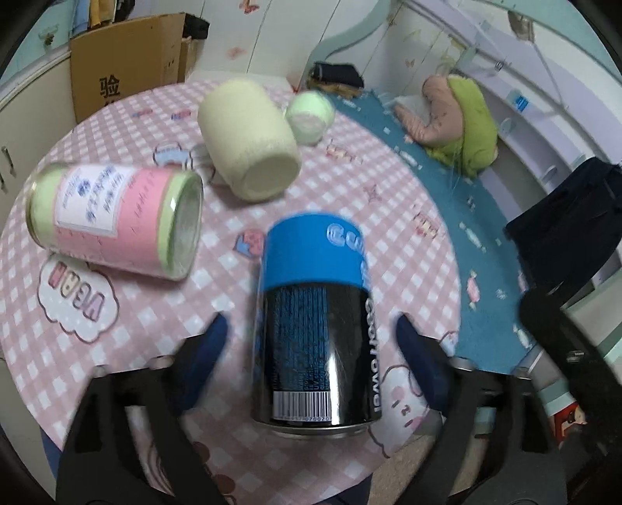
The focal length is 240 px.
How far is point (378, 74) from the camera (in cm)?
137.9
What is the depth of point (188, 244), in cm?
13.7
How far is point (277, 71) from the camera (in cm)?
127.1
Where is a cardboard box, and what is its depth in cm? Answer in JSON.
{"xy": [182, 72], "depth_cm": 86.2}
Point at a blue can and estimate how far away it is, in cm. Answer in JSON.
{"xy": [316, 370], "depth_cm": 8.4}
